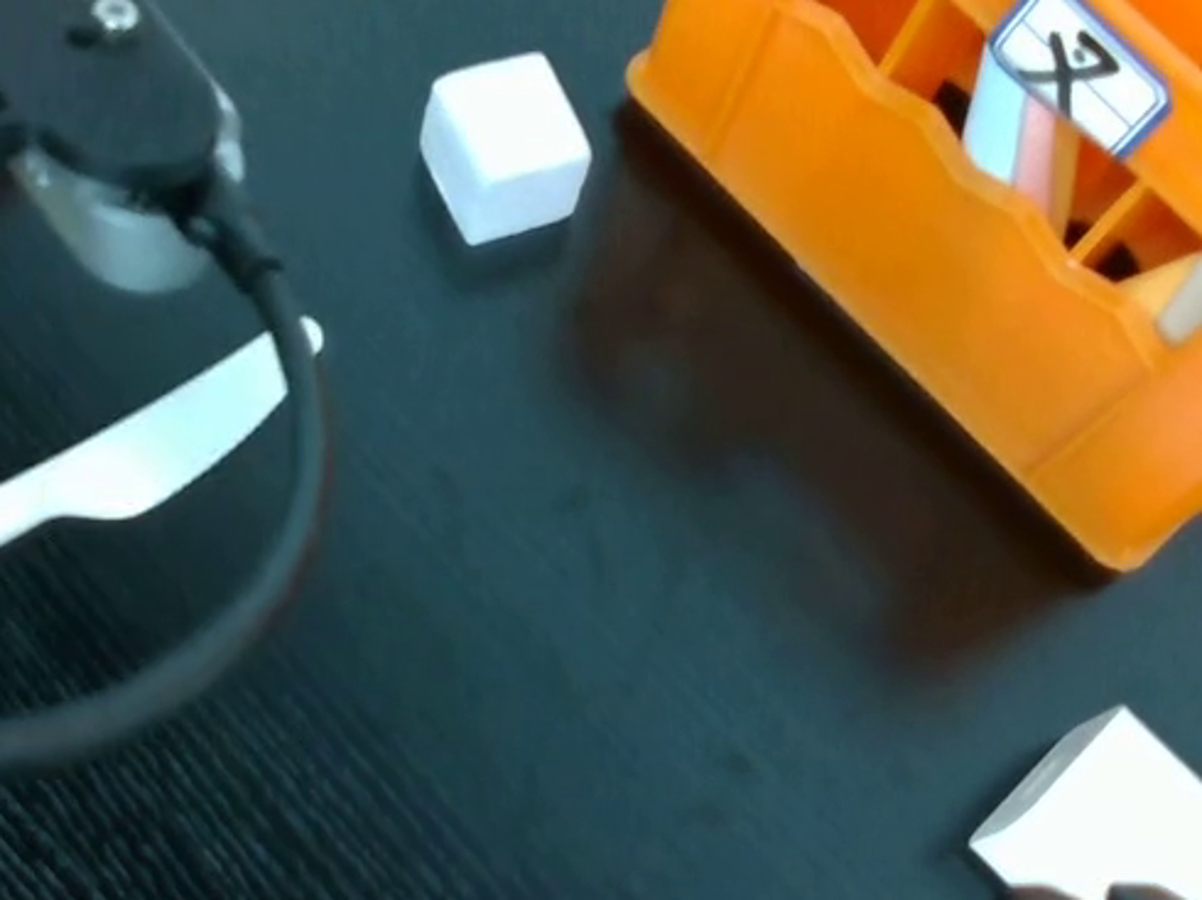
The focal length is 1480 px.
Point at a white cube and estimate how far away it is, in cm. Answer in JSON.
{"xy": [501, 141], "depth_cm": 39.6}
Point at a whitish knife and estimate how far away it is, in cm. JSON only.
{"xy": [148, 454], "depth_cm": 37.0}
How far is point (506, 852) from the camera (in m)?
0.35
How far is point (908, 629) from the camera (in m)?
0.39
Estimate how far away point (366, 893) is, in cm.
33.9
